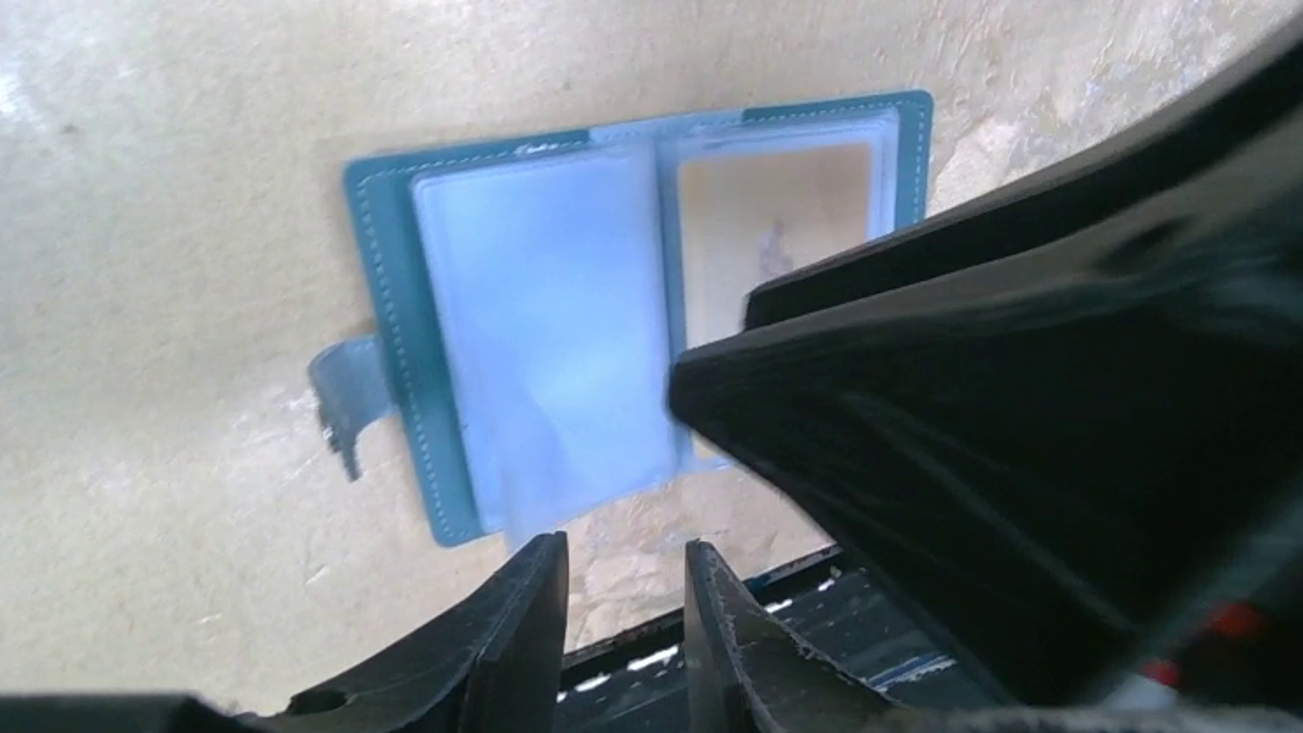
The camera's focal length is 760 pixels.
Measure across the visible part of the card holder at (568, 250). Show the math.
Real size ≈ 10.3 cm
Edge pixels: (626, 123), (674, 476)
Size in pixels = √((674 - 626)² + (476 - 123)²) = 356 px
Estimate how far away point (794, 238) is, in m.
0.217
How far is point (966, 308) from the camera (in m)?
0.091
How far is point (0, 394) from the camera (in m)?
0.168
